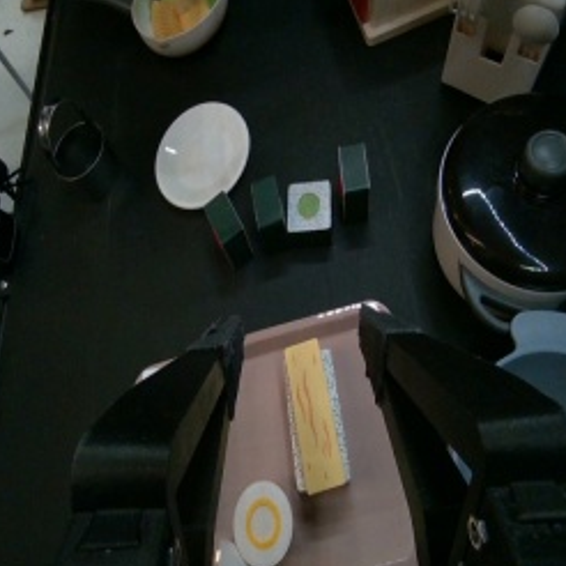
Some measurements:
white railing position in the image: Not in this picture
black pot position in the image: column 523, row 199
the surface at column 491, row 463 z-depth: 72 millimetres
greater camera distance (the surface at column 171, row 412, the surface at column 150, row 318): The surface at column 150, row 318
